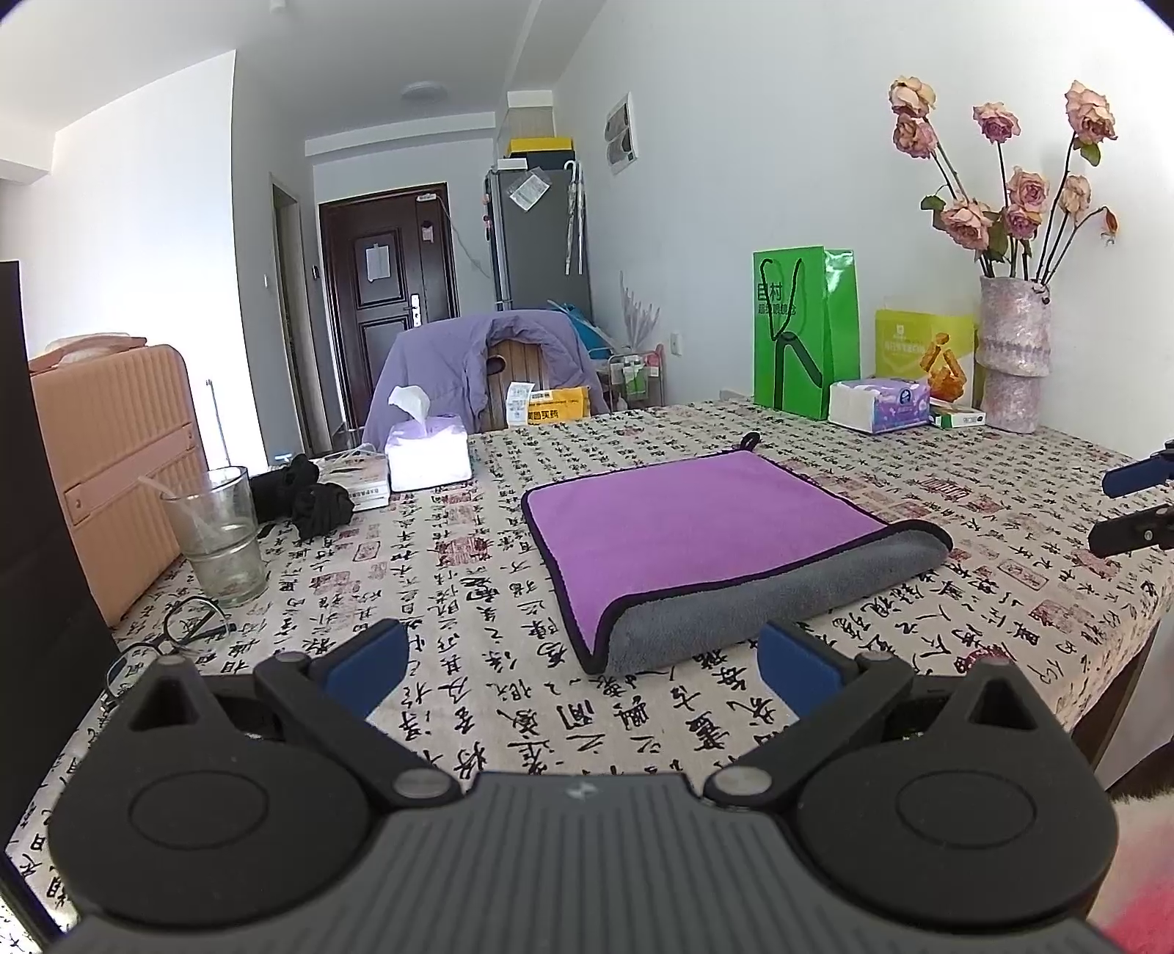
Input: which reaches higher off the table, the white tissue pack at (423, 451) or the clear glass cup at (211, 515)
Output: clear glass cup
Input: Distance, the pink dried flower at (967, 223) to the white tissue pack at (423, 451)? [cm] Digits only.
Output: 76.4
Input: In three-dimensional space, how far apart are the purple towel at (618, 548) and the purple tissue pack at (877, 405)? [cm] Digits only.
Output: 47.7
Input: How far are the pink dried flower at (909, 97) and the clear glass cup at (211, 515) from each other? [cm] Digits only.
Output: 101.2
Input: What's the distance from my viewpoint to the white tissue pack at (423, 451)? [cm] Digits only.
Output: 64.3
